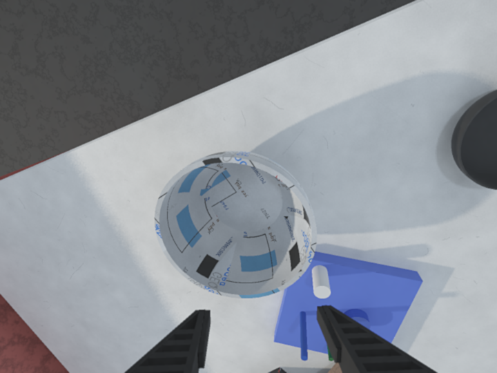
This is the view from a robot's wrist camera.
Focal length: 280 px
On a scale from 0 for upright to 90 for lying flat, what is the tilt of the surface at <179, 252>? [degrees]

6°

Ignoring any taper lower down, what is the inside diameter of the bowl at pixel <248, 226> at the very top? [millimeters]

124 mm

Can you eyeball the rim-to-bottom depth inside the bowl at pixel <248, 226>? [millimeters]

64 mm

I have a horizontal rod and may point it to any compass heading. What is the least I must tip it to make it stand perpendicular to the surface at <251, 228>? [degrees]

89°

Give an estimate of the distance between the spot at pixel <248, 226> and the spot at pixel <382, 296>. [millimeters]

160 mm

